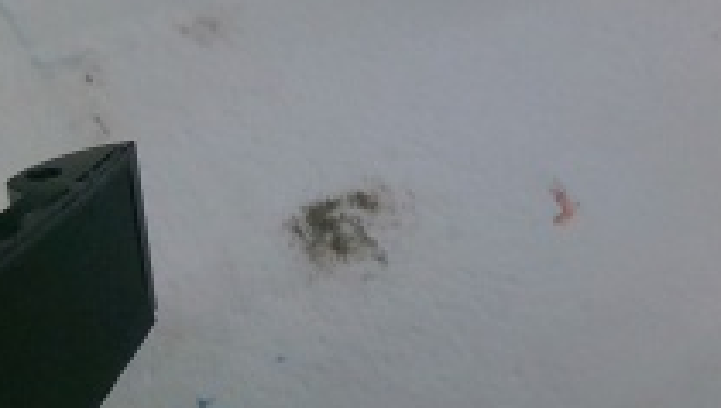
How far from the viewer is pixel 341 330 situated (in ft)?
0.532

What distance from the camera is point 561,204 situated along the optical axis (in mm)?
186

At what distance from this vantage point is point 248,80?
200mm

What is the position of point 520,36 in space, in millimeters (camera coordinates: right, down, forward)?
(49, -51, 220)

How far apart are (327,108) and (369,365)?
0.233 ft

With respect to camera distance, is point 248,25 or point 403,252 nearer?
point 403,252

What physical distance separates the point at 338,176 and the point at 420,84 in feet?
0.131

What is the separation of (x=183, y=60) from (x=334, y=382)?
97 millimetres

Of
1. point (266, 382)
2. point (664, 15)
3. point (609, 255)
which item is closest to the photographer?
point (266, 382)

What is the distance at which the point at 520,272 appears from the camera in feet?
0.570

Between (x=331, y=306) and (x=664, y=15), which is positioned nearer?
(x=331, y=306)

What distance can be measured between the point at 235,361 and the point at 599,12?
15.6 cm

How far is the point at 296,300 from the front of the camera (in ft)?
0.543

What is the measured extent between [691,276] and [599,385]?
0.040m

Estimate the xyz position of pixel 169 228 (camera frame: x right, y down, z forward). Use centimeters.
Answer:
(-4.2, 0.5, 17.3)

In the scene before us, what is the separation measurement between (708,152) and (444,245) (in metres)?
0.084

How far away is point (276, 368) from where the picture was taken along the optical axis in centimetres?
15.7

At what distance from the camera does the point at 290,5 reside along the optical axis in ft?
0.716

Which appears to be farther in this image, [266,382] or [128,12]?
[128,12]

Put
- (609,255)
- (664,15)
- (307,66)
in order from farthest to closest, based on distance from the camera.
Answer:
(664,15) → (307,66) → (609,255)

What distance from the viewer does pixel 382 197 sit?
182 mm

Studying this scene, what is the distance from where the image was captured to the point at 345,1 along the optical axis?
221 millimetres

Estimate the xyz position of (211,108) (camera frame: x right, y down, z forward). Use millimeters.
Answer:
(-38, -25, 194)
